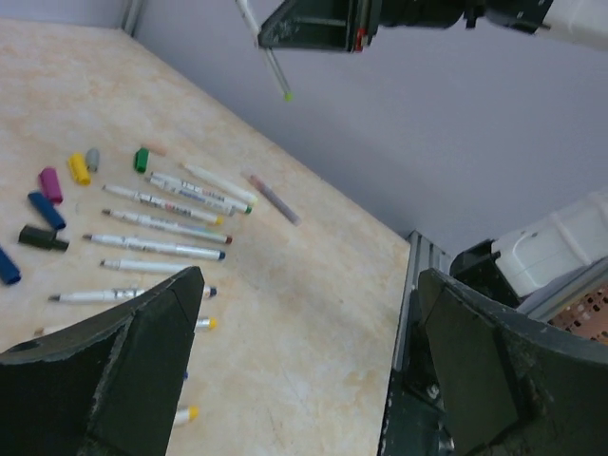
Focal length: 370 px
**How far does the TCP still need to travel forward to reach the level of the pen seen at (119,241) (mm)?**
~128 mm

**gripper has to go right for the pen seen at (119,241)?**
No

